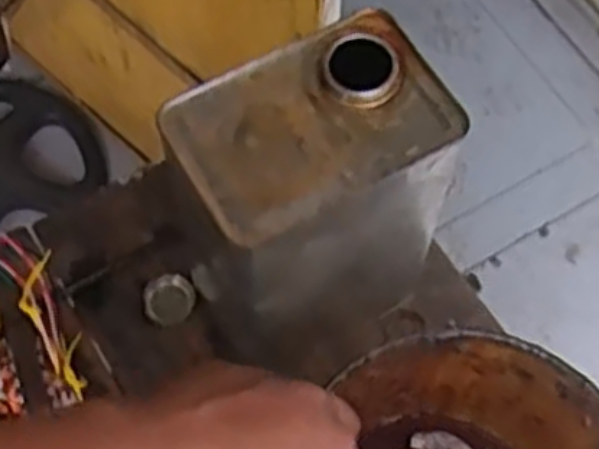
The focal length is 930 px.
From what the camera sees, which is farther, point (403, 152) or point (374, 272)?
point (374, 272)

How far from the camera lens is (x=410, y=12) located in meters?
1.83

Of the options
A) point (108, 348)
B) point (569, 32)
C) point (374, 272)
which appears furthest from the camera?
point (569, 32)

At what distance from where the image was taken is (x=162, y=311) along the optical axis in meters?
0.74

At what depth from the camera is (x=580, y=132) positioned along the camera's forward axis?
1677mm

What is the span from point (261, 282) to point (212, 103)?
0.357 ft

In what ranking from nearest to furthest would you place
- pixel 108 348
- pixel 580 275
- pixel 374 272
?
pixel 374 272
pixel 108 348
pixel 580 275

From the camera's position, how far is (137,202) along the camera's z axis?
77.7cm

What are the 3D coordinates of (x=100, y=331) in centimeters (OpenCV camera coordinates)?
(-16.1, 8.6, 74.9)

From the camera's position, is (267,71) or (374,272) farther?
(374,272)

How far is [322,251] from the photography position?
566 mm

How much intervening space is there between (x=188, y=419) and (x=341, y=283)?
265mm

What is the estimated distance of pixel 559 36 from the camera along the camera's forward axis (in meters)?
1.76

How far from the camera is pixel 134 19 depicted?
1177 mm

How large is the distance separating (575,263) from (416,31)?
56.3 cm

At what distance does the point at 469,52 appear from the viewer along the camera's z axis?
5.883 ft

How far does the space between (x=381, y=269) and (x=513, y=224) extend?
997 mm

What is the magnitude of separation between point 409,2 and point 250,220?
1413mm

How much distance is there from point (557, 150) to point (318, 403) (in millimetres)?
1342

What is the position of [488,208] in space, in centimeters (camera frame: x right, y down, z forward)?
(32.7, -2.7, 161.4)

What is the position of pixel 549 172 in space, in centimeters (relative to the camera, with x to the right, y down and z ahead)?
(44.2, -9.2, 165.5)

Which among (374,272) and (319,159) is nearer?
(319,159)

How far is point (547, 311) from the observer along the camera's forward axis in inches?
59.55
